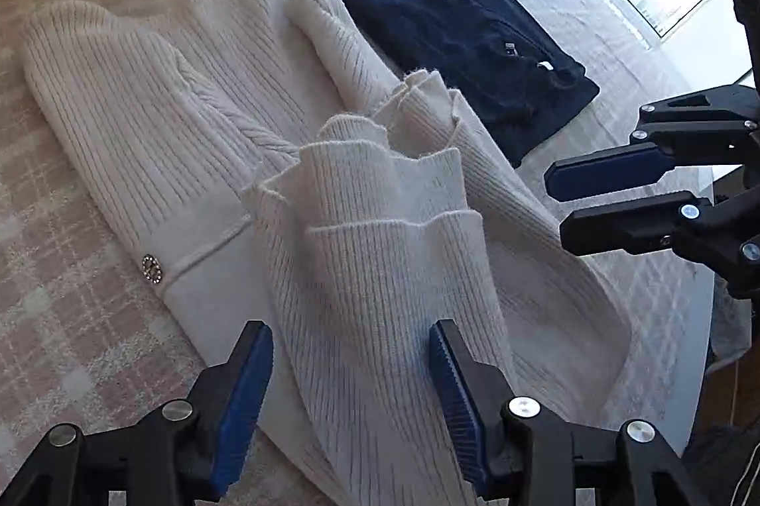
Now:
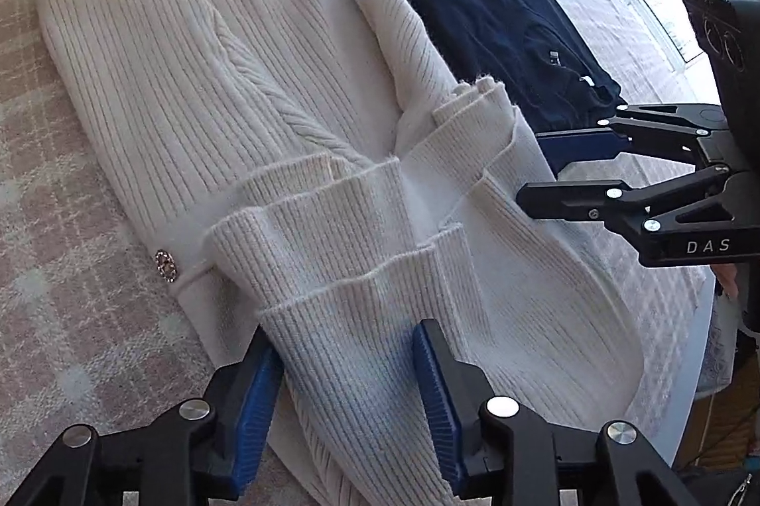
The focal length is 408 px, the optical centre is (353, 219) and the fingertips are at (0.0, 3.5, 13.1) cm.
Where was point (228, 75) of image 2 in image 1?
[192, 104]
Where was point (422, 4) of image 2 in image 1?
[370, 18]
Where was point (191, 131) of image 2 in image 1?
[164, 155]
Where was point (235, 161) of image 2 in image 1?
[203, 176]
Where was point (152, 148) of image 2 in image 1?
[133, 173]
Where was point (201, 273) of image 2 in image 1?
[183, 272]
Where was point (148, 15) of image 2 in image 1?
[119, 61]
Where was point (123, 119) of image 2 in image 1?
[106, 152]
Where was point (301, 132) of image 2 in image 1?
[261, 143]
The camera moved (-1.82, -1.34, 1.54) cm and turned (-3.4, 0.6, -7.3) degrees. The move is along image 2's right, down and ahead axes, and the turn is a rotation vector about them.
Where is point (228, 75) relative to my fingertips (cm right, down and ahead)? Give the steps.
In image 1: (192, 104)
Lens distortion: too large to triangulate
Estimated depth ≈ 15.5 cm
Right of the camera ≈ -5.1 cm
Down from the camera ≈ -6.0 cm
From the fingertips = (right, down, depth) − fingertips = (-5.1, -6.0, 15.5) − (0.0, 3.5, 13.1) = (-5.1, -9.5, 2.4) cm
Would closing now pinch that exact spot? no
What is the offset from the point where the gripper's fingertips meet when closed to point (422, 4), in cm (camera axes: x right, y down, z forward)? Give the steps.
In image 1: (370, 18)
Lens distortion: too large to triangulate
Estimated depth ≈ 25.6 cm
Right of the camera ≈ 4.9 cm
Down from the camera ≈ -15.2 cm
From the fingertips = (right, down, depth) − fingertips = (4.9, -15.2, 25.6) − (0.0, 3.5, 13.1) = (4.9, -18.7, 12.5) cm
Would closing now pinch that exact spot? no
